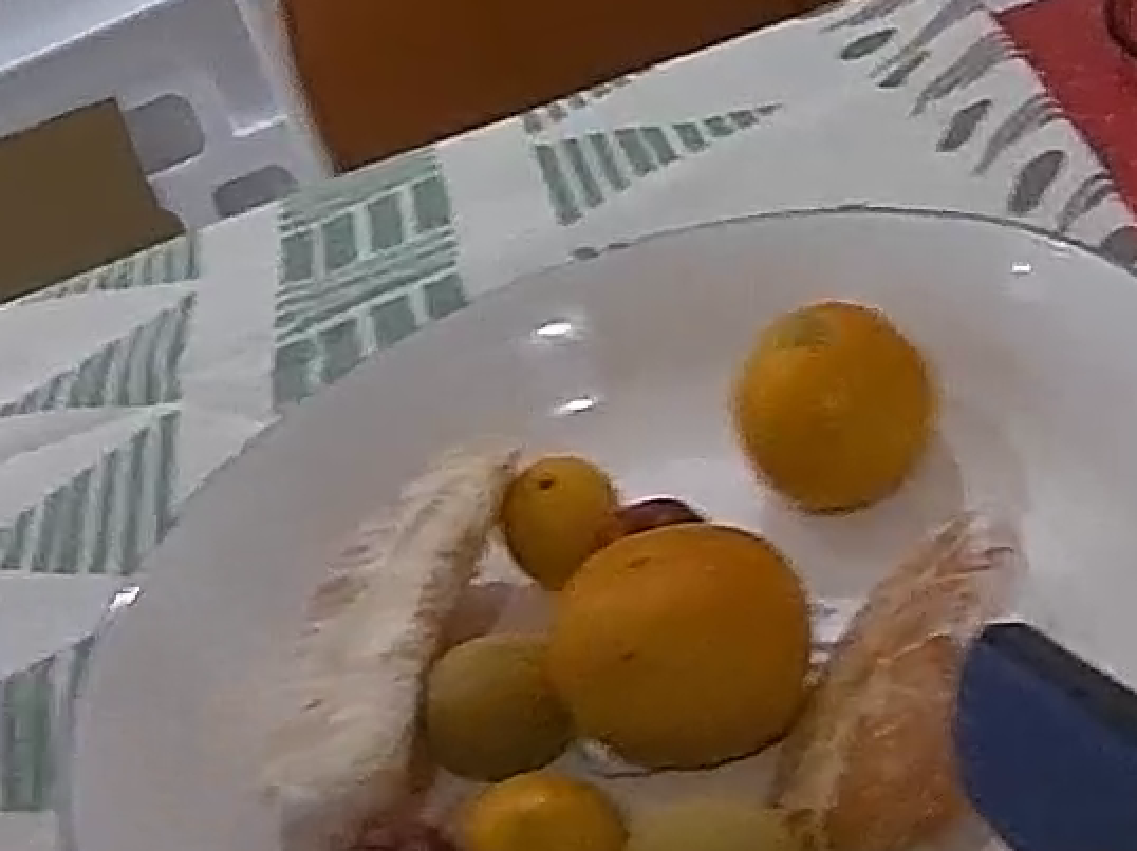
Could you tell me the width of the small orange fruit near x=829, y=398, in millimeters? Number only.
38
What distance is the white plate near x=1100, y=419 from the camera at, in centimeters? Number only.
25.2
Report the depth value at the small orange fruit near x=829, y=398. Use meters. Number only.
0.278
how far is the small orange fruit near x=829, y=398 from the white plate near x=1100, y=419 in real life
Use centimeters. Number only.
5.0
